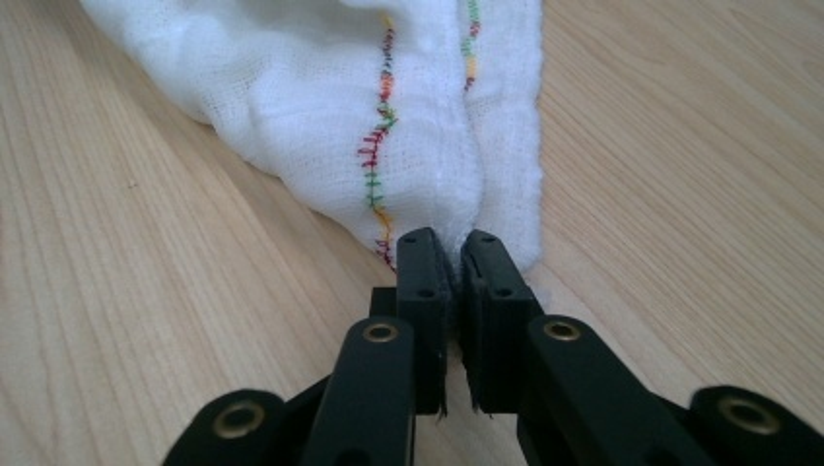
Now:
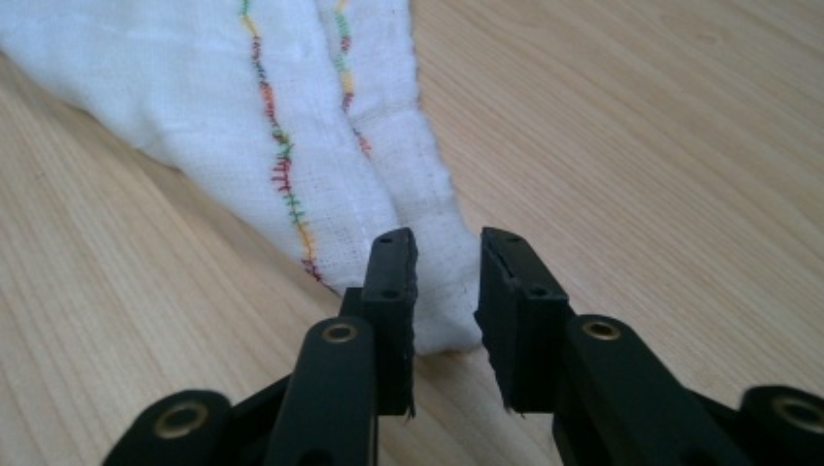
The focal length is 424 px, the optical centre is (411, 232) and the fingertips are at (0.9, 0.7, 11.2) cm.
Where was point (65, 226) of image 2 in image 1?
[155, 245]
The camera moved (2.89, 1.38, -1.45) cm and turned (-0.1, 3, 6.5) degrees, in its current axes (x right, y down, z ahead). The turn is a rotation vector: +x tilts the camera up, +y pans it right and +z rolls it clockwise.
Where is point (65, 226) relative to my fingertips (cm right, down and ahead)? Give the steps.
In image 1: (155, 245)
Lens distortion: small
Without the rotation = (155, 245) rotated by (0.1, -3, -6.5) degrees = (127, 276)
Disparity in x = 127 - 65 = 62 px
Pixels from centre = 127 - 411 = -284 px
Depth = (focal length * move right - pixels from centre * move ahead) / disparity = (424 * 2.89 - (-284) * (-1.45)) / 62 = (1225.36 - 411.8) / 62 = 813.56 / 62 = 13.1 cm
Right of the camera = (x - centre x) * depth / focal length = (65 - 411) * 13.1 / 424 = -10.7 cm
Down from the camera = (y - centre y) * depth / focal length = (226 - 232) * 13.1 / 424 = -0.2 cm
Offset = (right, down, depth) - fingertips = (-10.7, -0.2, 13.1) - (0.9, 0.7, 11.2) = (-11.6, -0.9, 1.9) cm
Would the fingertips close on that exact spot? no
